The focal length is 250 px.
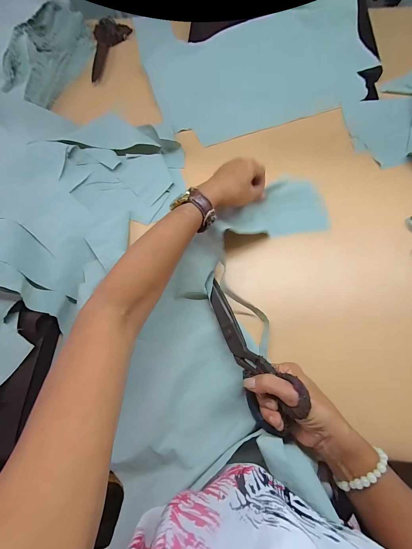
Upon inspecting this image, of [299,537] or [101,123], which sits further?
[101,123]

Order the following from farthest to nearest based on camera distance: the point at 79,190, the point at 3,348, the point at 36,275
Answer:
1. the point at 79,190
2. the point at 36,275
3. the point at 3,348

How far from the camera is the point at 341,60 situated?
0.491 meters

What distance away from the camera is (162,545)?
0.166m

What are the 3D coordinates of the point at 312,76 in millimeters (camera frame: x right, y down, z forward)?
(220, -409, 513)

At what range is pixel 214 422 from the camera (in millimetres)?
309

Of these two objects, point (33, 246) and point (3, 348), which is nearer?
point (3, 348)

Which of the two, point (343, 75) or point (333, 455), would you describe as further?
point (343, 75)

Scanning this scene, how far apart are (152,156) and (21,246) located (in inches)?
10.55

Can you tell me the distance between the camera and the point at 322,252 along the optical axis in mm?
399

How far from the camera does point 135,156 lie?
1.524 ft

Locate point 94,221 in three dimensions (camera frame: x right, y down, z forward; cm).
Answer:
(-18.4, -8.7, 40.9)

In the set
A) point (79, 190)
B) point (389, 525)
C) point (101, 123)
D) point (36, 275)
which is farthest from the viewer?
point (101, 123)

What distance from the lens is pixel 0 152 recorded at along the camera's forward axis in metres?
0.417

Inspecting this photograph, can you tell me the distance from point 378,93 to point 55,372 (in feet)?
2.335

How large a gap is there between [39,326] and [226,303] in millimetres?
245

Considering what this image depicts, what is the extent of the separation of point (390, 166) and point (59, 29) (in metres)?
0.751

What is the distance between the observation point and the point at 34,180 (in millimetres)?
415

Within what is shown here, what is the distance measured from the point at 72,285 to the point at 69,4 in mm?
697

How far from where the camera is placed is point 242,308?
1.182ft

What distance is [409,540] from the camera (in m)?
0.213

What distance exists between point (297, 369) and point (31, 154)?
0.534 meters

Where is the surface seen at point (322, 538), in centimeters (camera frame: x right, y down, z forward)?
(9.0, 20.4, 19.1)
